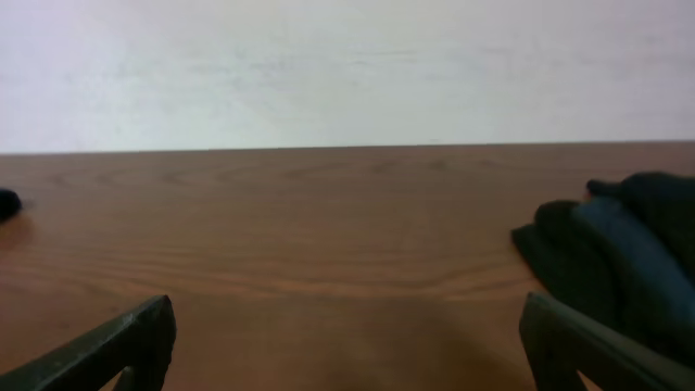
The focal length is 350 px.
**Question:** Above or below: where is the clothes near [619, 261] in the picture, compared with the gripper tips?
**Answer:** above

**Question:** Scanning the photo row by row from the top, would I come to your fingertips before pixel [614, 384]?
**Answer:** yes

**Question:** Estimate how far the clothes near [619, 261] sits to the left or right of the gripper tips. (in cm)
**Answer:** 24.8 cm right

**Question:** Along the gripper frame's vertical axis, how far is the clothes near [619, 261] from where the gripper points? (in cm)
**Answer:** 11.5 cm down

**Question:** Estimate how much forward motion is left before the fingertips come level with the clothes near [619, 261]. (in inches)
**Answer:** 7.6 in

